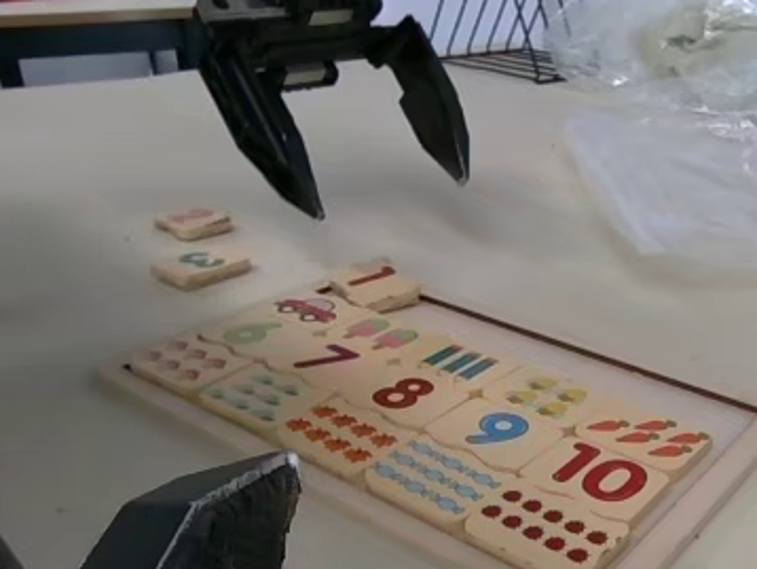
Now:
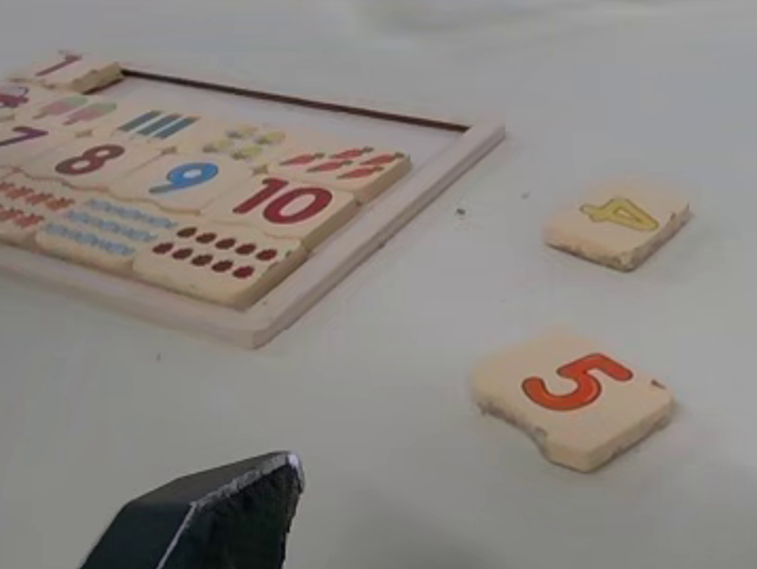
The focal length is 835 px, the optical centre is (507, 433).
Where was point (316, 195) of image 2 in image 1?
[630, 471]
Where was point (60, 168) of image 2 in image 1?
[377, 398]
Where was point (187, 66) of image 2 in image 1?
[468, 296]
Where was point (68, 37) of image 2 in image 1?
[351, 248]
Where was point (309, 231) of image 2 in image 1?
[633, 514]
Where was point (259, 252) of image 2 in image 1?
[588, 533]
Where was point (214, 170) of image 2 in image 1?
[524, 424]
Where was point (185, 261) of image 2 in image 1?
[516, 531]
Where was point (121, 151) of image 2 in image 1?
[431, 387]
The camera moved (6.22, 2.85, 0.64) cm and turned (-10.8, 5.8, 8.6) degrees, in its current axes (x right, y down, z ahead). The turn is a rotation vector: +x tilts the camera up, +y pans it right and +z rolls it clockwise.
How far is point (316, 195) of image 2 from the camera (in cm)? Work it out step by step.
Match in image 1: (630, 471)
Lens distortion: small
With the camera's turn undone = (630, 471) rotated by (10.8, -5.8, -8.6) degrees = (538, 301)
Shift in x = 538 - 316 = 222 px
Pixels from centre = 538 - 507 = 31 px
Depth = (focal length * move right - pixels from centre * move ahead) / shift = (835 * 6.22 - 31 * 0.64) / 222 = (5193.7 - 19.84) / 222 = 5173.86 / 222 = 23.3 cm
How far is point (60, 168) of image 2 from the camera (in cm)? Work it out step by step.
Match in image 1: (377, 398)
Lens distortion: small
With the camera's turn undone = (377, 398) rotated by (10.8, -5.8, -8.6) degrees = (268, 263)
Shift in x = 268 - 60 = 208 px
Pixels from centre = 268 - 507 = -239 px
Depth = (focal length * move right - pixels from centre * move ahead) / shift = (835 * 6.22 - (-239) * 0.64) / 208 = (5193.7 - (-152.96)) / 208 = 5346.66 / 208 = 25.7 cm
